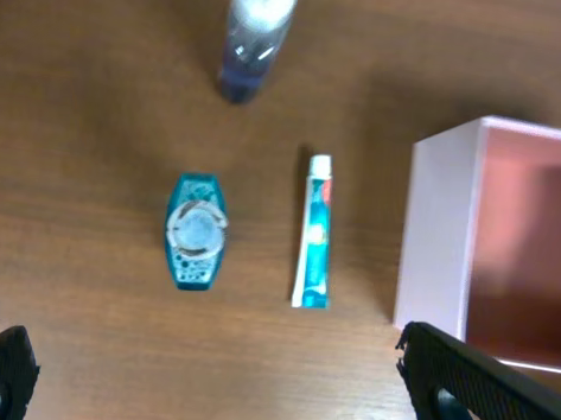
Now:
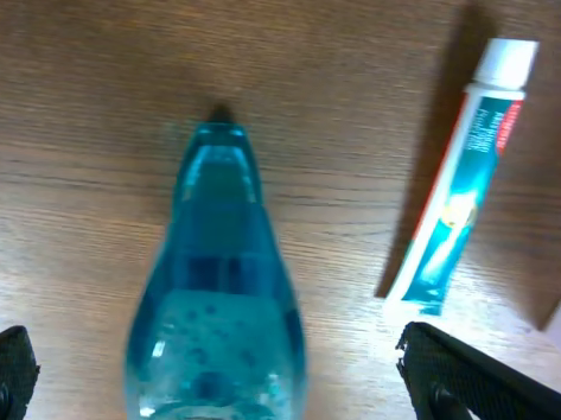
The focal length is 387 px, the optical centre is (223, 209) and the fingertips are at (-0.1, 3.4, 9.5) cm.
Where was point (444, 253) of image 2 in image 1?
[317, 261]
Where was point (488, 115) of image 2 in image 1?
[316, 186]
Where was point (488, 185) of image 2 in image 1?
[328, 221]
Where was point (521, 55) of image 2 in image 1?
[324, 161]
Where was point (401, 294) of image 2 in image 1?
[300, 294]
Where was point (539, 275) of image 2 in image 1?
[376, 283]
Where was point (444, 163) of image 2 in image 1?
[304, 212]
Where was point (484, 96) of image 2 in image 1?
[313, 178]
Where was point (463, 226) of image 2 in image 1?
[321, 243]
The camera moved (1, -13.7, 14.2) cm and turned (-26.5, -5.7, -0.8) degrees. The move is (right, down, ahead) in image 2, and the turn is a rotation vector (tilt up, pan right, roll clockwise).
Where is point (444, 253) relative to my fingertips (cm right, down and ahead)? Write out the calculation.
Match in image 1: (317, 261)
Lens distortion: small
With the camera's turn undone = (317, 261) rotated by (26.5, 5.7, 0.8) degrees = (366, 77)
Disparity in y = 77 - 253 = -176 px
Pixels from centre = 77 - 209 = -132 px
Depth = (focal length × move down - pixels from centre × move ahead) / disparity = (387 × (-13.7) - (-132) × 14.2) / (-176) = (-5301.9 - (-1874.4)) / (-176) = -3427.5 / (-176) = 19.5 cm
Right of the camera ≈ 11.3 cm
Down from the camera ≈ 2.2 cm
From the fingertips = (right, down, depth) - fingertips = (11.3, 2.2, 19.5) - (-0.1, 3.4, 9.5) = (11.4, -1.2, 10.0) cm
Would closing now pinch that exact spot? no
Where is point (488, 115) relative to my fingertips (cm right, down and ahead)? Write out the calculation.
Match in image 1: (316, 186)
Lens distortion: small
With the camera's turn undone = (316, 186) rotated by (26.5, 5.7, 0.8) degrees = (378, -16)
Disparity in y = -16 - 115 = -131 px
Pixels from centre = -16 - 209 = -225 px
Depth = (focal length × move down - pixels from centre × move ahead) / disparity = (387 × (-13.7) - (-225) × 14.2) / (-131) = (-5301.9 - (-3195)) / (-131) = -2106.9 / (-131) = 16.1 cm
Right of the camera = (x - centre x) × depth / focal length = (488 - 223) × 16.1 / 387 = 11.0 cm
Down from the camera = (y - centre y) × depth / focal length = (115 - 209) × 16.1 / 387 = -3.9 cm
From the fingertips = (right, down, depth) - fingertips = (11.0, -3.9, 16.1) - (-0.1, 3.4, 9.5) = (11.1, -7.3, 6.6) cm
Would closing now pinch that exact spot? no
